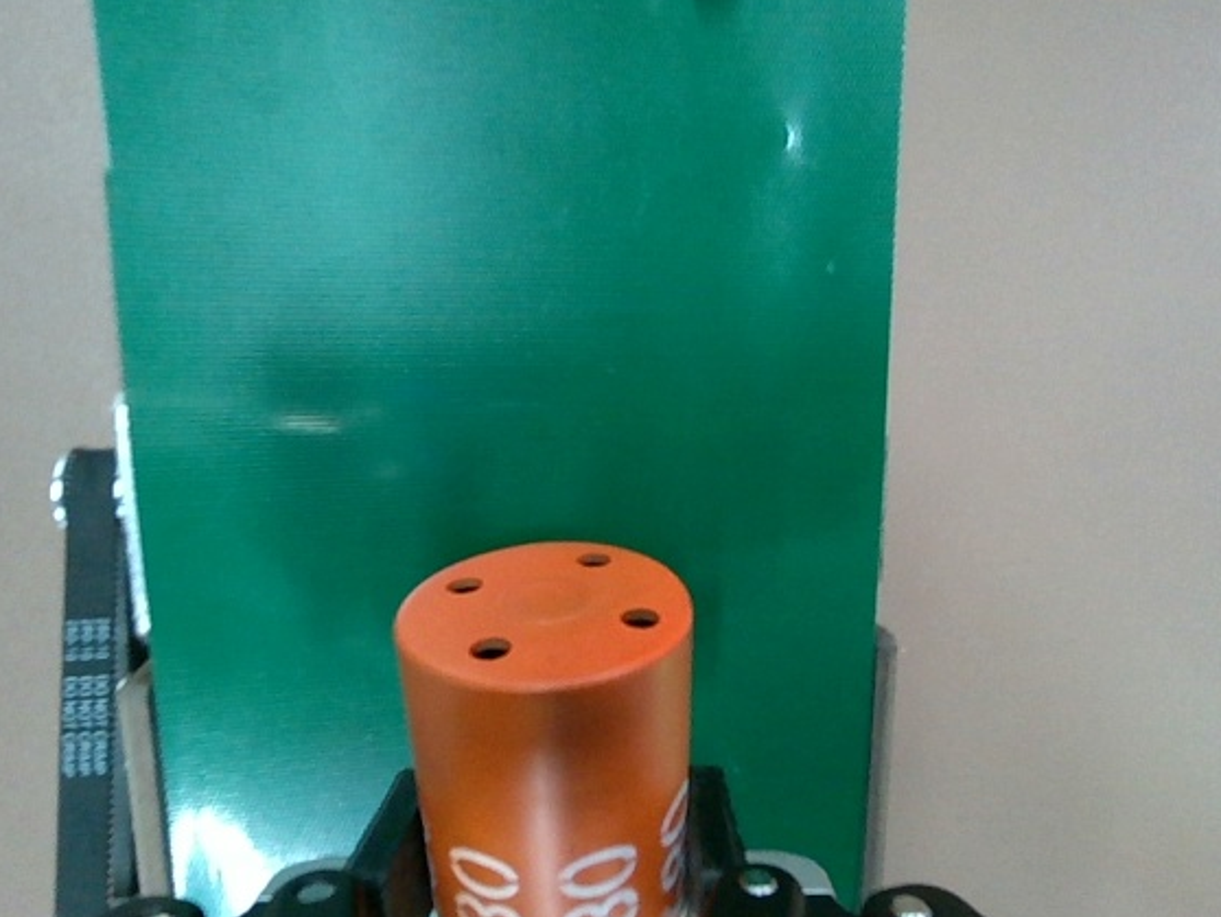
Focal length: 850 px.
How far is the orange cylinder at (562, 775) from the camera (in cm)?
12.6
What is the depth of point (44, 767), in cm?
23.1
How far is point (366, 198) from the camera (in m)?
0.15
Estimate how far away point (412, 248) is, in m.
0.16
